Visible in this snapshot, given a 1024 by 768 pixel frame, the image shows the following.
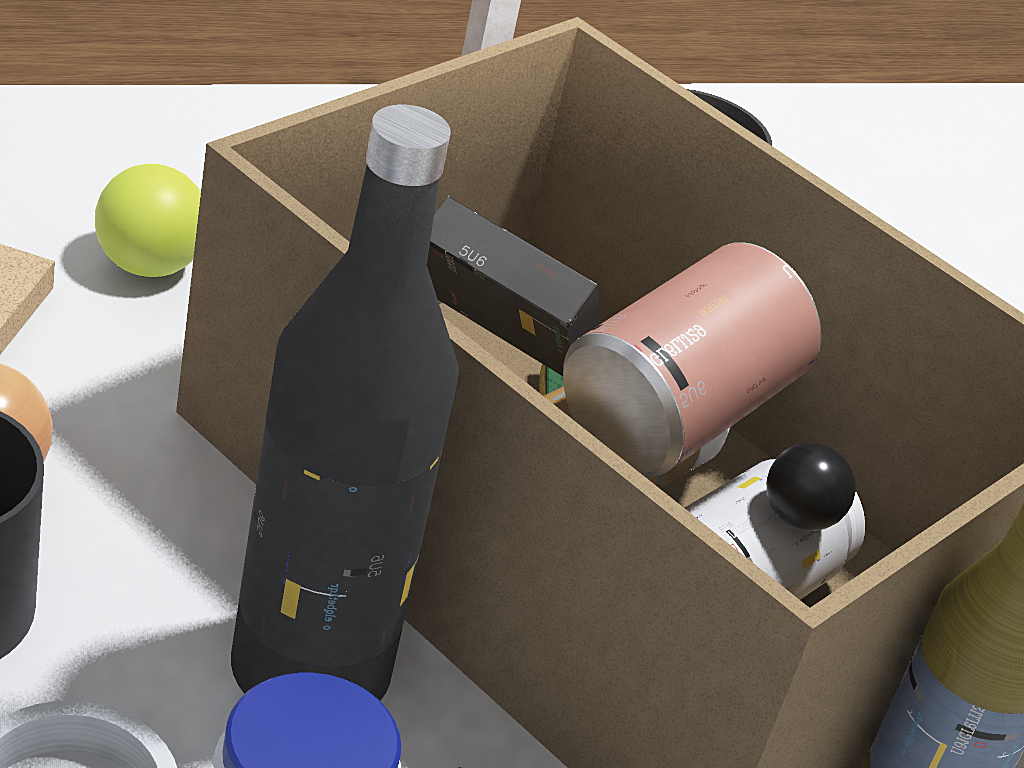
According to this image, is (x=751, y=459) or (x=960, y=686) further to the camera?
(x=751, y=459)

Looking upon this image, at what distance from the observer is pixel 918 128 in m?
1.463

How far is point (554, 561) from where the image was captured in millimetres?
900

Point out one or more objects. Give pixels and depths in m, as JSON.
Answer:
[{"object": "box", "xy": [509, 285], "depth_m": 0.982}, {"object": "ball", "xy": [149, 219], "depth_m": 1.124}]

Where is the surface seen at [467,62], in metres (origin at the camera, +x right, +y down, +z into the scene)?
(-0.023, -0.169, 1.081)

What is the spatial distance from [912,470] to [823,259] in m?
0.120

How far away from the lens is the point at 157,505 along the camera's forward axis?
3.371 feet

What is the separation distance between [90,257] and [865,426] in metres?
0.445

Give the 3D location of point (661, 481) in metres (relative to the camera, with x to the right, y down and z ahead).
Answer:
(0.074, 0.048, 1.022)

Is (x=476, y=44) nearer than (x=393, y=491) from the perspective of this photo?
No

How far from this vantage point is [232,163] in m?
0.969

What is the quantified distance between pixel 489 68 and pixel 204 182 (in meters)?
0.186

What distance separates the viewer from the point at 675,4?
9.449ft

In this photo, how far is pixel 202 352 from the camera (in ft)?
3.428

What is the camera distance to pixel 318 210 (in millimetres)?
1058

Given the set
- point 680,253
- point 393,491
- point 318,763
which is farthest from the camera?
point 680,253

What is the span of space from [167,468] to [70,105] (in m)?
0.335

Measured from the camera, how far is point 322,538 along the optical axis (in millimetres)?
864
